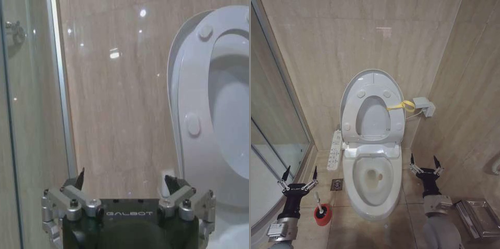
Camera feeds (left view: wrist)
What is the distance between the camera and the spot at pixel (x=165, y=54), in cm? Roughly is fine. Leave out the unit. 84
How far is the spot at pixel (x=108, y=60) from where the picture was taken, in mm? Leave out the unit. 853
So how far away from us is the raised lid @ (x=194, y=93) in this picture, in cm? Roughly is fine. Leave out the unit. 44
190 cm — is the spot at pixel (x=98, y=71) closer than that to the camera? Yes.
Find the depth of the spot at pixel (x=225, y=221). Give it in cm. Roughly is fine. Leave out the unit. 42
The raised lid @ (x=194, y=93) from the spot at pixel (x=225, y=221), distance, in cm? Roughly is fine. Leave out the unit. 25
